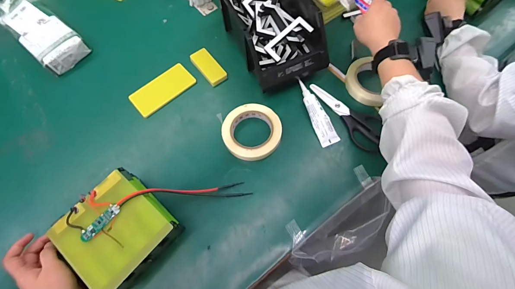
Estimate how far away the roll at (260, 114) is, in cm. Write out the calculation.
Endpoints: (221, 132), (282, 132)
Real span ~ 12.2 cm
Span in pixels = 282 - 221 = 61 px
Focal length ~ 260 px
Distance = focal length * real span / span in pixels = 260 * 12.2 / 61 = 52.0 cm
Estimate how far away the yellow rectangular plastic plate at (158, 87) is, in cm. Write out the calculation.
Endpoints: (135, 108), (188, 71)
Real span ~ 14.3 cm
Span in pixels = sqrt((188 - 135)**2 + (108 - 71)**2) = 65 px
Distance = focal length * real span / span in pixels = 260 * 14.3 / 65 = 57.2 cm
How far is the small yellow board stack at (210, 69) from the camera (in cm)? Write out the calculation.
Endpoints: (196, 51), (222, 82)
Real span ~ 9.2 cm
Span in pixels = sqrt((222 - 196)**2 + (82 - 51)**2) = 40 px
Distance = focal length * real span / span in pixels = 260 * 9.2 / 40 = 59.8 cm
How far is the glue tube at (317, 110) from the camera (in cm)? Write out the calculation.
Endpoints: (298, 78), (331, 144)
Real span ~ 15.1 cm
Span in pixels = sqrt((331 - 298)**2 + (144 - 78)**2) = 74 px
Distance = focal length * real span / span in pixels = 260 * 15.1 / 74 = 53.1 cm
